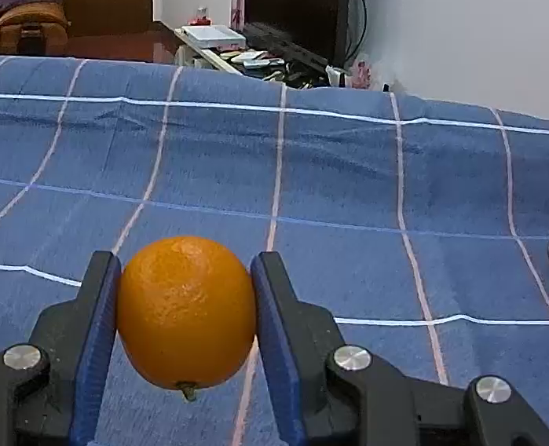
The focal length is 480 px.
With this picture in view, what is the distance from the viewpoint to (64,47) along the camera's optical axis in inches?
112.96

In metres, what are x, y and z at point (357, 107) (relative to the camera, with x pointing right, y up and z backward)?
(0.065, 0.086, -0.357)

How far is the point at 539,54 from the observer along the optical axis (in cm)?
96.9

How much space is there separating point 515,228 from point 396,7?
127.8 centimetres

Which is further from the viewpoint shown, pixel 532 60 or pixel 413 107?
pixel 532 60

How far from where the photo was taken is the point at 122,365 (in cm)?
20.5

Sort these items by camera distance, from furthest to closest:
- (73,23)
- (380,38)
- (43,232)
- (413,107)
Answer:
(73,23) > (380,38) > (413,107) > (43,232)

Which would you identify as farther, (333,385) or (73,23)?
(73,23)

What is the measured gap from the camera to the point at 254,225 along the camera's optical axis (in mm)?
311

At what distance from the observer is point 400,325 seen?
241mm

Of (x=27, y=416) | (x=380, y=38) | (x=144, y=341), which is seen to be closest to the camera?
(x=27, y=416)

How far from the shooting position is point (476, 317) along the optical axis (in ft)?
0.811

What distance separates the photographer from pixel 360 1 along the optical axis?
153.4 centimetres

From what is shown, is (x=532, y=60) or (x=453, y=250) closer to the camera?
(x=453, y=250)

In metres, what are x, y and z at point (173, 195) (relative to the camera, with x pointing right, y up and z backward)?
(-0.070, 0.019, -0.329)

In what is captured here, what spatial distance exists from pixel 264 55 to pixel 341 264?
170.2 centimetres

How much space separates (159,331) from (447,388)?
0.060 meters

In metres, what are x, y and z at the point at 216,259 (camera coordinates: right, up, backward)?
(-0.013, -0.009, -0.112)

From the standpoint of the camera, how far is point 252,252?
0.936ft

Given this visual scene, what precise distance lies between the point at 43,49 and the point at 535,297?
3.272 meters

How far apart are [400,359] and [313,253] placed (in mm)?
94

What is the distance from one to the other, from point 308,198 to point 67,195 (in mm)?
168

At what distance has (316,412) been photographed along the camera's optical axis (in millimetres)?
76
